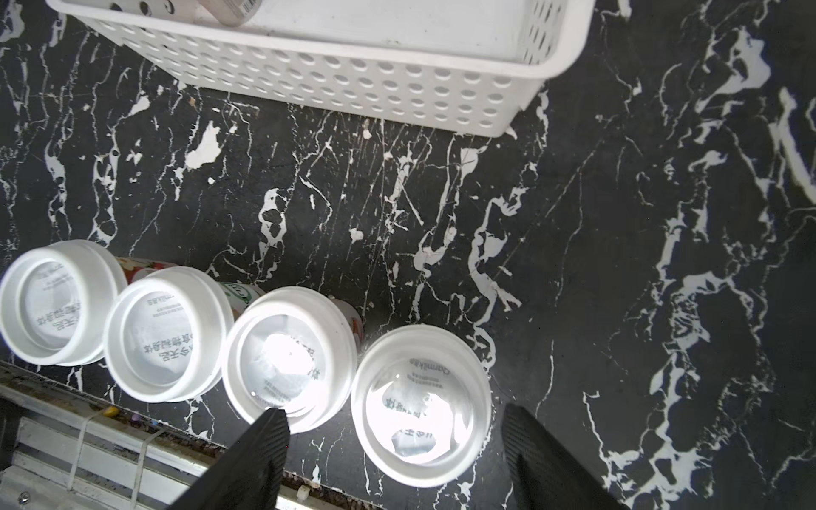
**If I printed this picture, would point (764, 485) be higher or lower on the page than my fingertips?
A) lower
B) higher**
A)

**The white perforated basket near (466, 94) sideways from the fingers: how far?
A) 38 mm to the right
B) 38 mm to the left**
A)

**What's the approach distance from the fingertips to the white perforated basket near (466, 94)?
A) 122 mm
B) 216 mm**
A)

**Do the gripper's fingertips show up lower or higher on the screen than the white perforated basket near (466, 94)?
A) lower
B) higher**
A)

